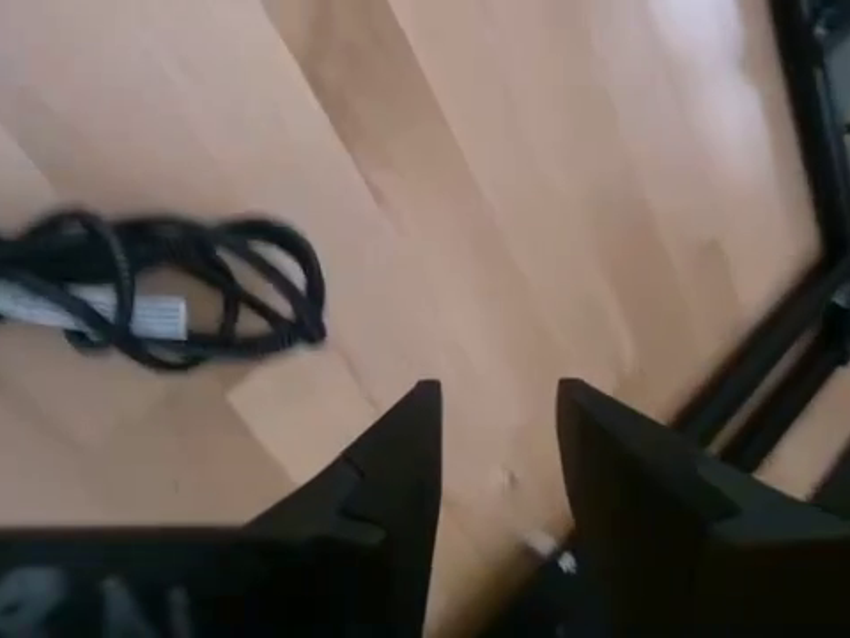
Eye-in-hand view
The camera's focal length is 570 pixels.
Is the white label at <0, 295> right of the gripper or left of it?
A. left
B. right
A.

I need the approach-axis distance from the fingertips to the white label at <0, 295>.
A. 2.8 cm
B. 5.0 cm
B.

